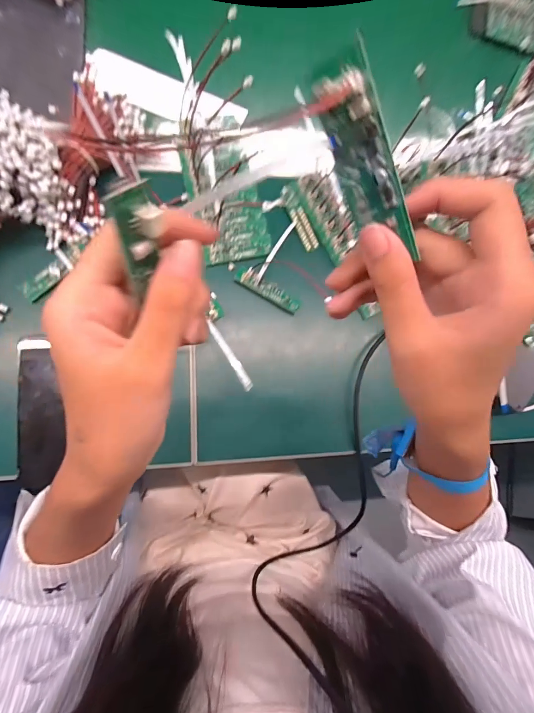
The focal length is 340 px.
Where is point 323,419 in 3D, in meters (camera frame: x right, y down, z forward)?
(0.062, 0.070, 0.370)

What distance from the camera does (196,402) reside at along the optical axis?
0.366m

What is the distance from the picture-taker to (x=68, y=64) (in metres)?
0.412

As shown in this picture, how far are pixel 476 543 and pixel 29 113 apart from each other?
21.96 inches

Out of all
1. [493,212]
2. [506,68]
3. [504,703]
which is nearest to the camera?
[493,212]

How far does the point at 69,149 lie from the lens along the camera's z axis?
0.349 metres

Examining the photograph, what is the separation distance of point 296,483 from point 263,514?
6.3 cm

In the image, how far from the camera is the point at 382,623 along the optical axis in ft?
0.779

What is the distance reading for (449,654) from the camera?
0.768ft

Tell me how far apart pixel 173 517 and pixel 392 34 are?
31.00 inches

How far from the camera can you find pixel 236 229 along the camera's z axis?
403 millimetres

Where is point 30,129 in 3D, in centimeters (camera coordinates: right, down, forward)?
(-22.8, -21.9, 32.3)

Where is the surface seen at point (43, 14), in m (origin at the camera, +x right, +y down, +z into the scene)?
(-0.282, -0.431, 0.422)

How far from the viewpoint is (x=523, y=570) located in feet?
0.838

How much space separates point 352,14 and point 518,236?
2.035ft

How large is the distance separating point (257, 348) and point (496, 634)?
11.89 inches

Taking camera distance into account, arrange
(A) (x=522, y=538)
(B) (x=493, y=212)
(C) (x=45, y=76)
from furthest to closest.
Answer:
(A) (x=522, y=538) > (C) (x=45, y=76) > (B) (x=493, y=212)

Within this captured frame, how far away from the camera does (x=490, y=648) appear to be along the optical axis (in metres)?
0.225

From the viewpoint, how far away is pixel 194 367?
37.2 cm

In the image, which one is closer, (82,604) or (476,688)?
(476,688)

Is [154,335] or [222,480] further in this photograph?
[222,480]

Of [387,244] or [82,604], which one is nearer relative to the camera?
[387,244]

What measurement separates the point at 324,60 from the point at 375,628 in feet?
2.500
